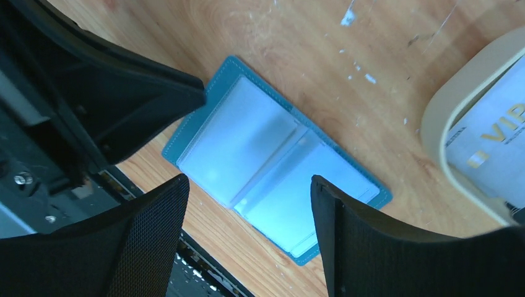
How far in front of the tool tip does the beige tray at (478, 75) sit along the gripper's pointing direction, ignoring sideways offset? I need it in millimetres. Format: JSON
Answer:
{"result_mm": 35}
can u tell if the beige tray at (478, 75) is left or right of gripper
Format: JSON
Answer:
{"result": "right"}
